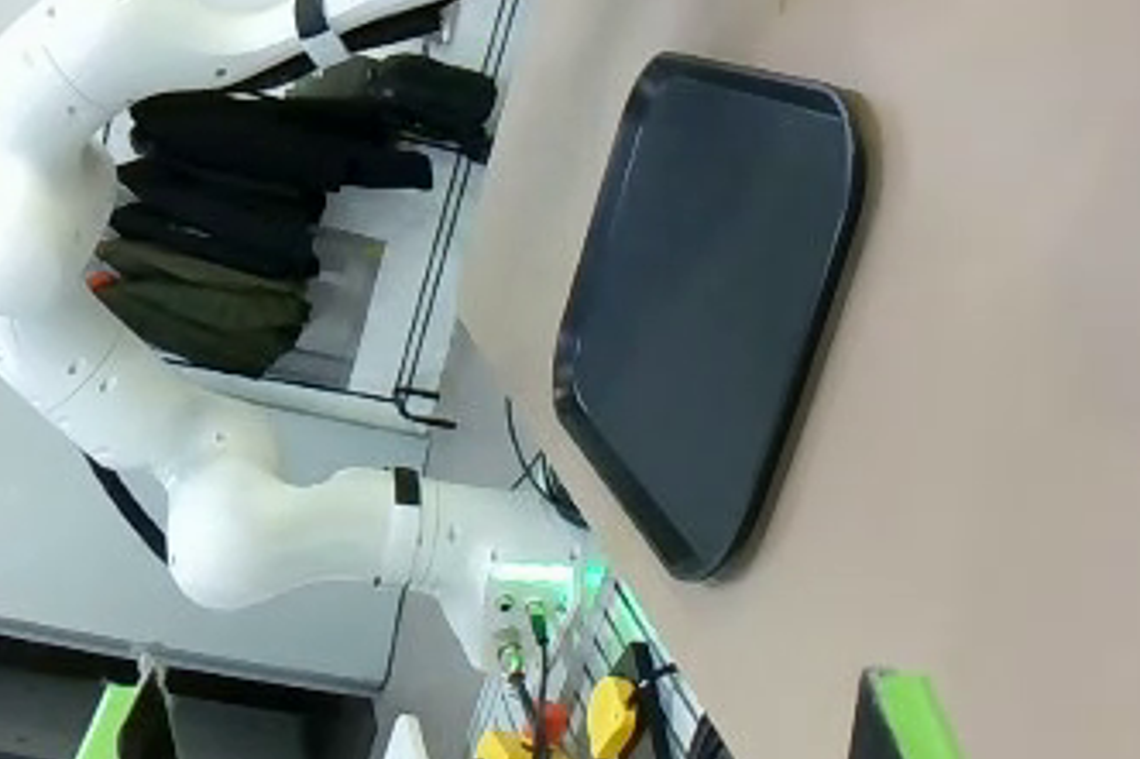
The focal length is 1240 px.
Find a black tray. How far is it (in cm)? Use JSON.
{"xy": [733, 197], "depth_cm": 69.1}
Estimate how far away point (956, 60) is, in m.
0.50
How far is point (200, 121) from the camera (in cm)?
412.8
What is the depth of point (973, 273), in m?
0.47
